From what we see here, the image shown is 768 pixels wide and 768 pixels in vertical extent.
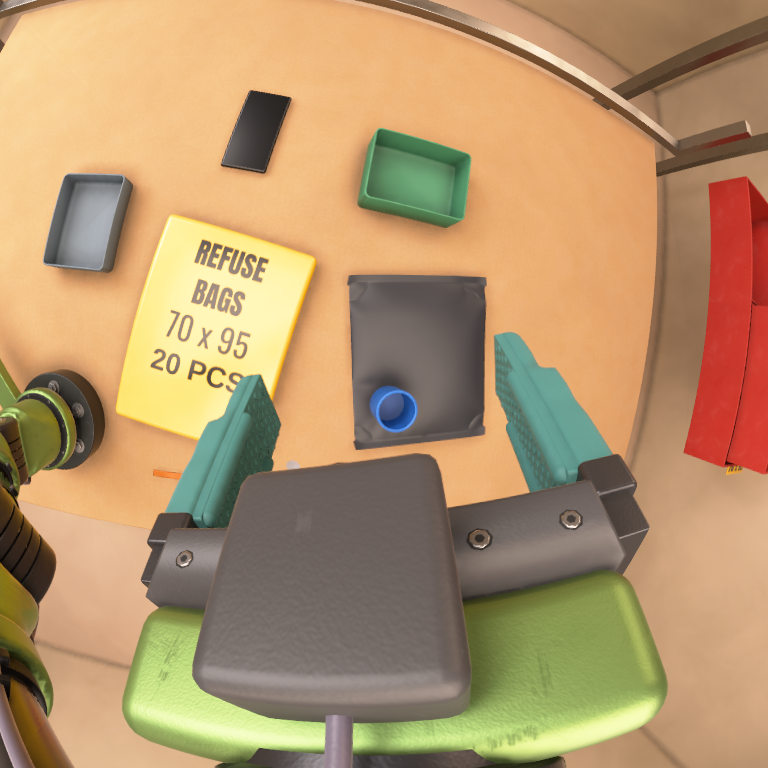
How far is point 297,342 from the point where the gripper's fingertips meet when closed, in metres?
0.482

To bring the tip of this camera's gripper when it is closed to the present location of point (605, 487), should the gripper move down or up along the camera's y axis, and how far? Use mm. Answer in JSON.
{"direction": "down", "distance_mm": 24}

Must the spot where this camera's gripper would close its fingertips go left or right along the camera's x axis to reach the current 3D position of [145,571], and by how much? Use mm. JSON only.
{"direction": "left", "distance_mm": 60}

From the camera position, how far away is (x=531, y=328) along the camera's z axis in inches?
28.45

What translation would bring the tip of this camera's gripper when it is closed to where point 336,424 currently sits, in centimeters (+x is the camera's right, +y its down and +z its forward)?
(-8.0, 7.0, 49.6)

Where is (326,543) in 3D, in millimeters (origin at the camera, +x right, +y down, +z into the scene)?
(-7, 20, 45)

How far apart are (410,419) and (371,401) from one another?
7.3 centimetres

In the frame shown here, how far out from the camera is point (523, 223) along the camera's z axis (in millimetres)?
684

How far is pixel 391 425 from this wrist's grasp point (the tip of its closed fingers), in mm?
483

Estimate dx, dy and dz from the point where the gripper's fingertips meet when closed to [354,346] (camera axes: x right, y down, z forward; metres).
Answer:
(-0.047, -0.061, 0.473)

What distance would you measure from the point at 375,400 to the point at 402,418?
62 millimetres

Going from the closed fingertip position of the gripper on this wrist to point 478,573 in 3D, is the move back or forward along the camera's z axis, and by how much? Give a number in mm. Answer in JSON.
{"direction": "back", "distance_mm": 100}

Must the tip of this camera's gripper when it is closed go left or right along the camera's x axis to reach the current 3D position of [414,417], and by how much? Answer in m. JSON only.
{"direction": "right", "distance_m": 0.051}

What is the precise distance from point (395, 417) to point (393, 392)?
0.081 metres

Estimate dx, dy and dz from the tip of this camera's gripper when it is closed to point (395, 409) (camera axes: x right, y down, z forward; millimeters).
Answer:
(21, 45, 508)

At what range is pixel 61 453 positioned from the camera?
17.47 inches

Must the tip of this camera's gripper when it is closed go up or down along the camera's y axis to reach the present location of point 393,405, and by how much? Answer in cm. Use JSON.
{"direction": "down", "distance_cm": 3.8}

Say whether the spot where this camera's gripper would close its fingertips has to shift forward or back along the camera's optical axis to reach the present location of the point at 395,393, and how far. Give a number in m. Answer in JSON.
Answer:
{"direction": "forward", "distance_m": 0.504}

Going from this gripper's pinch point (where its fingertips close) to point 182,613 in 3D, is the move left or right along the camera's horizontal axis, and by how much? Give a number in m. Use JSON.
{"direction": "left", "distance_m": 0.037}

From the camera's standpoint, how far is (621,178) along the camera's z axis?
0.734m
